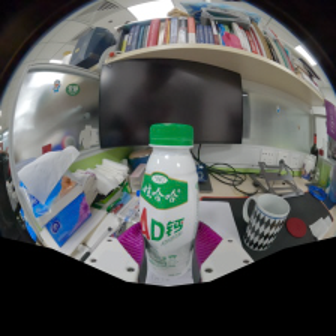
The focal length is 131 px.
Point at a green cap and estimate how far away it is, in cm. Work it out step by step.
Pixel: (173, 135)
Endpoints: (170, 144), (171, 123)
Size in pixels = sqrt((171 - 170)^2 + (144 - 123)^2) = 21 px
True size: about 1.5 cm
Distance from the camera = focal length * true size / size in pixels = 131 * 1.5 / 21 = 9.4 cm
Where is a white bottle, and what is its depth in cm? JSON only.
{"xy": [167, 206], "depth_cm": 8.9}
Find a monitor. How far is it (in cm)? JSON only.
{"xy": [173, 101], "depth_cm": 40.8}
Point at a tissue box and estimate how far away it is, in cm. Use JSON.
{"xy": [63, 215], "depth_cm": 17.6}
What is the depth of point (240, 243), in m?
0.20
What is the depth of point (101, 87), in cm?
34.9
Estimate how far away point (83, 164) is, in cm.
34.3
